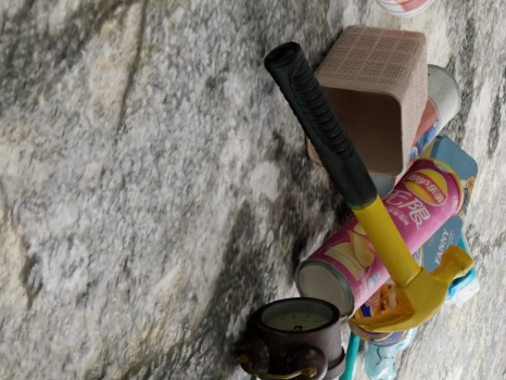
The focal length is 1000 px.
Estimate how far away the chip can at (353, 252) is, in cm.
98.4
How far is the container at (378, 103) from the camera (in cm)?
89.3
